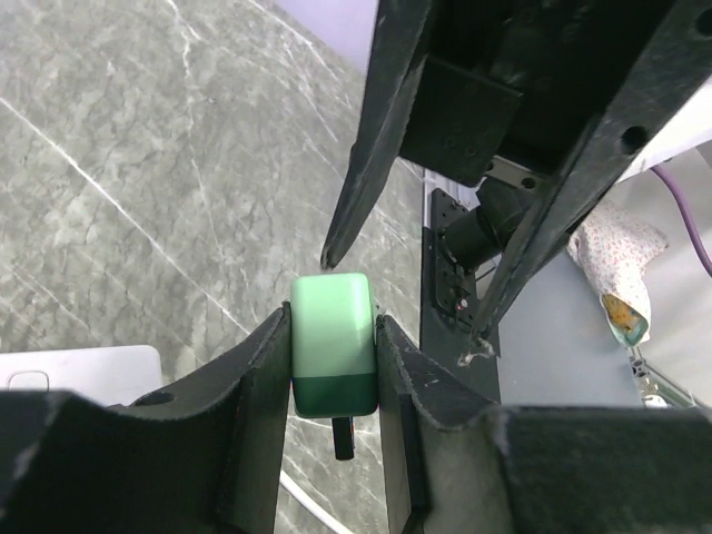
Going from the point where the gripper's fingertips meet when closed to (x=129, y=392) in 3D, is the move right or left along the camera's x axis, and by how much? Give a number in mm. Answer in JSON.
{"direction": "left", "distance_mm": 113}

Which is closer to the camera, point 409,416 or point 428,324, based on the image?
point 409,416

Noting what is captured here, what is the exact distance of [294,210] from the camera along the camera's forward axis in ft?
1.361

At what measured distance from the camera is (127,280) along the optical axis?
28.5 centimetres

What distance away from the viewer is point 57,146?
29.9cm

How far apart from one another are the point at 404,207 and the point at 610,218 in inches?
19.21

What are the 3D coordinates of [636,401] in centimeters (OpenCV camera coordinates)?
(46.4, 21.6, 70.9)

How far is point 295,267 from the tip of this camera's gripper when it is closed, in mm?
238

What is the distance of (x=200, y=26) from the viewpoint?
0.459 meters

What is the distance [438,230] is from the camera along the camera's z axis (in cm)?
54.2

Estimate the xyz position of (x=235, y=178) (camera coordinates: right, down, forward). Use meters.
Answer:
(-0.106, -0.081, 0.387)

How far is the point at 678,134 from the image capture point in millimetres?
381

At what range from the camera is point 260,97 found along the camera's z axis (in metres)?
0.466

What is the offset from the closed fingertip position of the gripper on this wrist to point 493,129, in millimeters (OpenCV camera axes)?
(61, -74, 24)

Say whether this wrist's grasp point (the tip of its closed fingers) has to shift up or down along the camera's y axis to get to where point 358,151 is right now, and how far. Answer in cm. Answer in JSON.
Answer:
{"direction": "up", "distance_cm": 5.8}

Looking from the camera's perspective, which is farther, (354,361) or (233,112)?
(233,112)

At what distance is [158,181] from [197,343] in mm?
133

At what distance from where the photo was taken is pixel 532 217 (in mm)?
146

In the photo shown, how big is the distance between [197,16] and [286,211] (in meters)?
0.250

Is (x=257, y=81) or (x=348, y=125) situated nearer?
(x=257, y=81)

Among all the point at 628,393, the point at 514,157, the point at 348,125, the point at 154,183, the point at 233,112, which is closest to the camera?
the point at 514,157

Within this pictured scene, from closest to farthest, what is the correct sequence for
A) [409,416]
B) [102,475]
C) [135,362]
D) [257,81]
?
[102,475] → [409,416] → [135,362] → [257,81]

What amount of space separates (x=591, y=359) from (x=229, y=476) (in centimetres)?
71.5

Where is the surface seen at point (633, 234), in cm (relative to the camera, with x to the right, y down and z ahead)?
(50.8, -6.5, 78.5)

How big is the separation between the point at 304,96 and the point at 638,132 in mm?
444

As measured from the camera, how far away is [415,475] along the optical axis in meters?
0.071

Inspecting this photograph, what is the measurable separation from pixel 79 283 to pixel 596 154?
28.2cm
